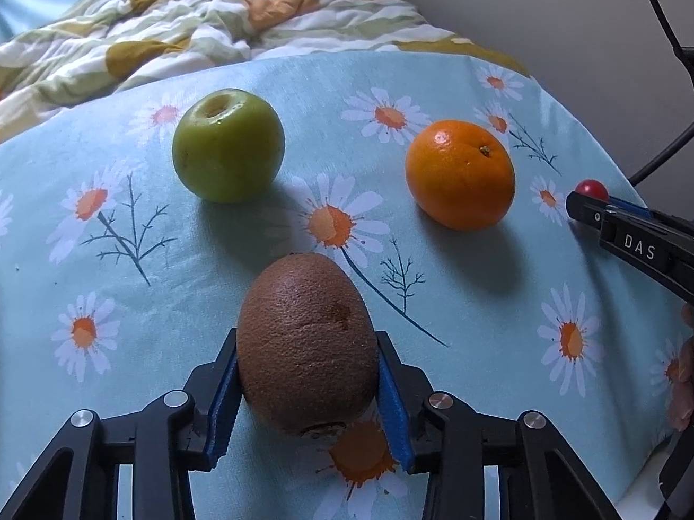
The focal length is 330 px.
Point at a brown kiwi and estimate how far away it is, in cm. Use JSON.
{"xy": [307, 341], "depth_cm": 9.6}
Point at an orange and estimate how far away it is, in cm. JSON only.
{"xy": [460, 173], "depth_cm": 12.9}
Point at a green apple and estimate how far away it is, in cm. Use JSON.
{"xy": [230, 137], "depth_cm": 12.1}
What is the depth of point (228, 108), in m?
0.12
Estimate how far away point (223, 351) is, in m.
0.11
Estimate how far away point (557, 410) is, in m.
0.12
